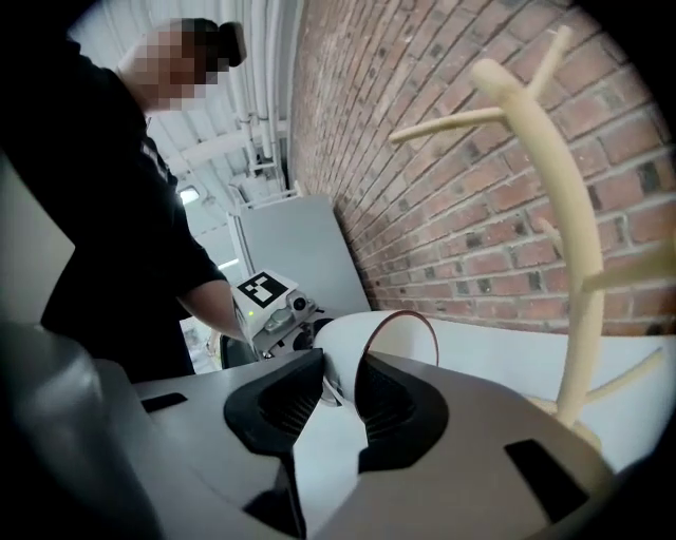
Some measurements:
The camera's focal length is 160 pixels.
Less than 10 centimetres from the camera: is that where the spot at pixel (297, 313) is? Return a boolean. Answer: false
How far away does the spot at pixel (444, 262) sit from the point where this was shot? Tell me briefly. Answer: About 40.8 centimetres.
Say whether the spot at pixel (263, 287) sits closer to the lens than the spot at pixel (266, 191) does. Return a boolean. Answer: true
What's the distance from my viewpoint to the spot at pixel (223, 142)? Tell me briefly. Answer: Approximately 124.8 centimetres.
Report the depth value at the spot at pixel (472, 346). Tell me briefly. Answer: Looks like 28.9 centimetres.
